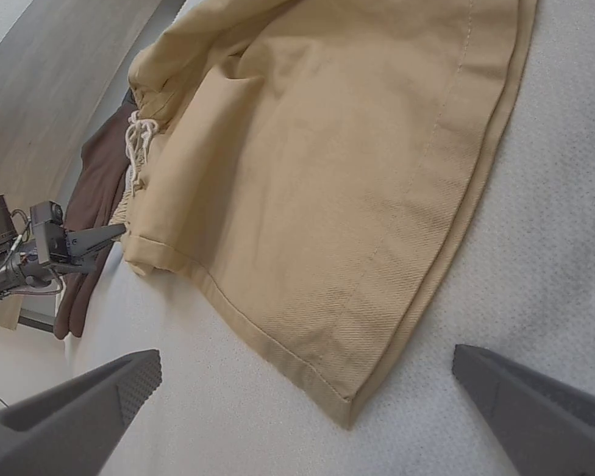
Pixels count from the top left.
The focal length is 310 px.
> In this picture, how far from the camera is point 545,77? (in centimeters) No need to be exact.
7
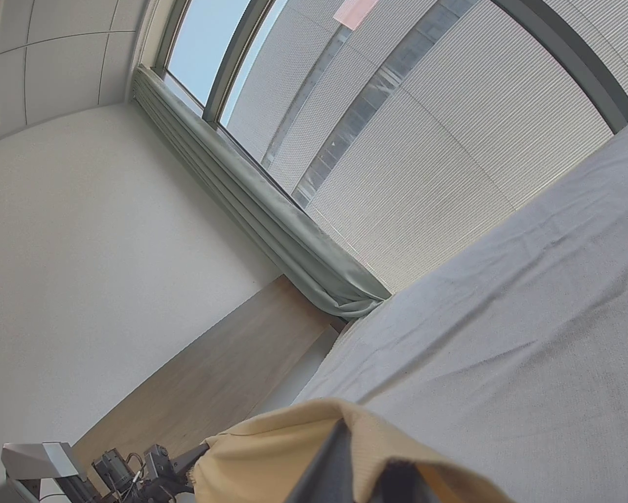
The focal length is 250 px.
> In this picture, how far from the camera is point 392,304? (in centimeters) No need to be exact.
106
